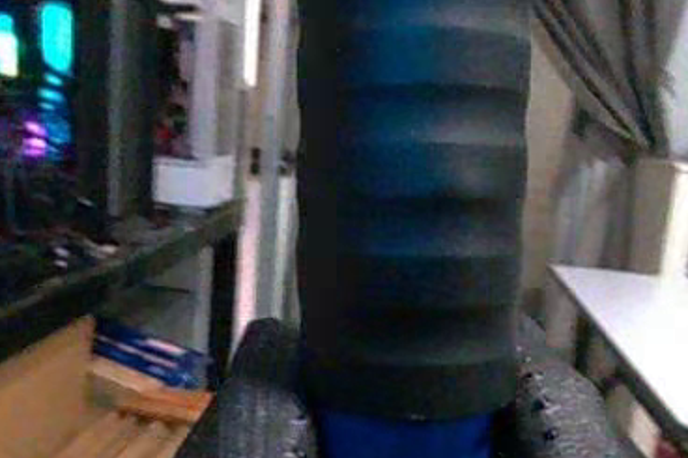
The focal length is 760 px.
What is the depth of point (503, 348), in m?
0.071
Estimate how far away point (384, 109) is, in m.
0.065
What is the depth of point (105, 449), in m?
1.043
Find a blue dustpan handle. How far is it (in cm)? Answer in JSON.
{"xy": [404, 120], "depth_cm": 6.5}
